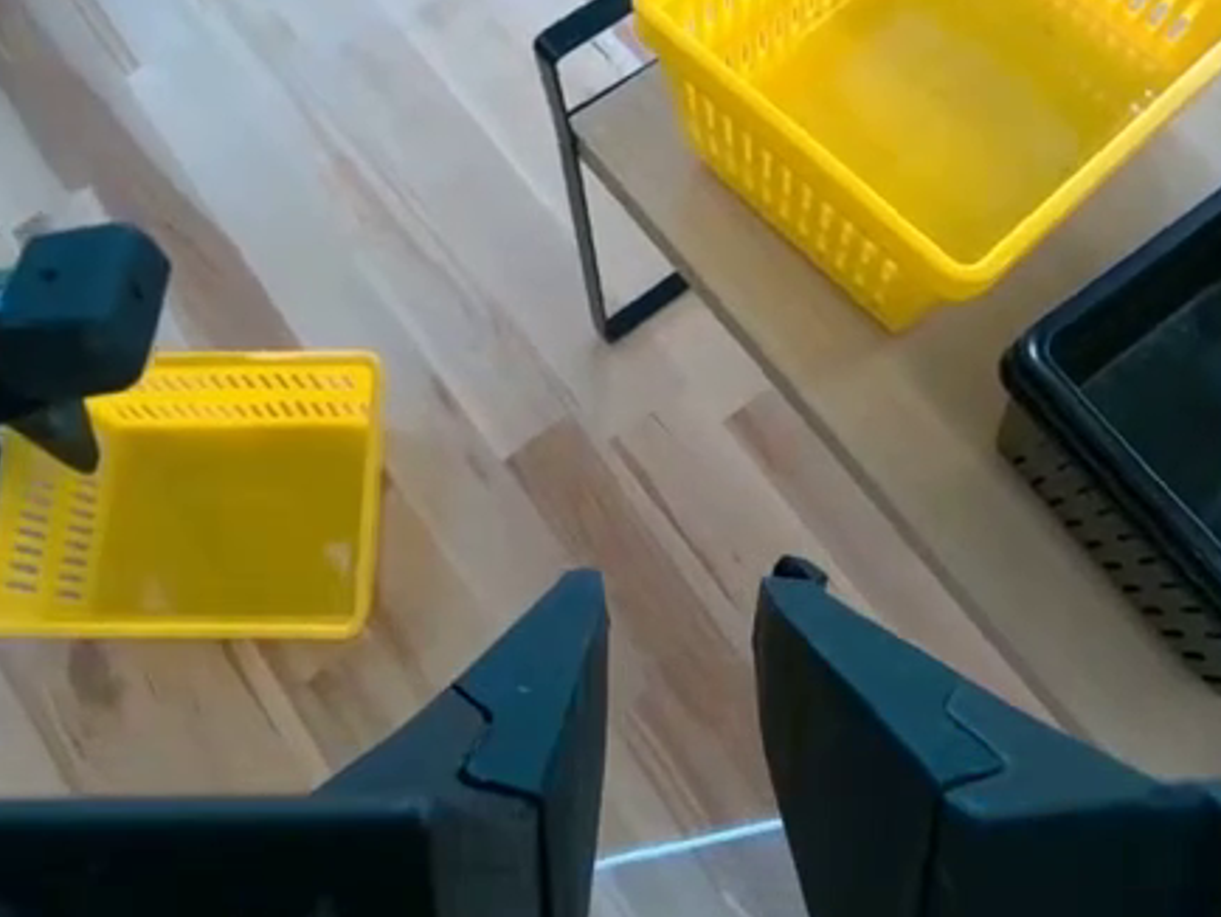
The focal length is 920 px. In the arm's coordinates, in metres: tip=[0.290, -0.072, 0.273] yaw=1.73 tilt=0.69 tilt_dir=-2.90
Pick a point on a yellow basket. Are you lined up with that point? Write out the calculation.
Yellow basket: pixel (963, 82)
Where the gripper would land if lowered vertically: (671, 715)
Offset right in the image ≈ 0.094 m
Offset up in the image ≈ 0.179 m
Image right, in the arm's axes = (cos(yaw), sin(yaw)) = (cos(1.73), sin(1.73)) = (-0.159, 0.987)
Image up, in the arm's axes = (-sin(yaw), cos(yaw)) = (-0.987, -0.159)
Move = offset right × image right + offset up × image up = 0.094 × (-0.159, 0.987) + 0.179 × (-0.987, -0.159) = (-0.192, 0.064) m
New position = tip + move = (0.290, -0.072) + (-0.192, 0.064) = (0.098, -0.008) m
Distance to move = √((-0.192)² + 0.064²) = 0.202 m
Lined up (within 0.02 m)? 0.202 ≥ 0.02, so no
